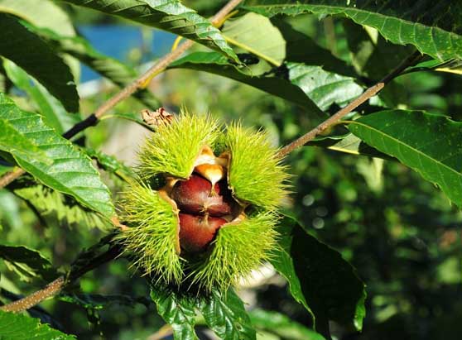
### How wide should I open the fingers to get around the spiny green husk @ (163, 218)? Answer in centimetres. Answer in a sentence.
The physical width of the spiny green husk @ (163, 218) comes out to 7.8 centimetres.

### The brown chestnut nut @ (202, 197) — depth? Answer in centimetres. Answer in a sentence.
The brown chestnut nut @ (202, 197) lies at roughly 46.9 centimetres from the camera.

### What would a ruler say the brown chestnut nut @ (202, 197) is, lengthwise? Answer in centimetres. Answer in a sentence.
End to end, the brown chestnut nut @ (202, 197) spans about 2.8 centimetres.

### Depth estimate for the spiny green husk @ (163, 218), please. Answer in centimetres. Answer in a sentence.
The spiny green husk @ (163, 218) sits 46.5 centimetres from the camera.

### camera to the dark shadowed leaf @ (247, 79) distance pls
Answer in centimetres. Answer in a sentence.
From where the picture was taken, the dark shadowed leaf @ (247, 79) is about 54.9 centimetres away.

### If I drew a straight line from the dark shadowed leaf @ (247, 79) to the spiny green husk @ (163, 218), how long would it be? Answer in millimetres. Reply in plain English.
Straight-line distance, the dark shadowed leaf @ (247, 79) to the spiny green husk @ (163, 218): 116 millimetres.

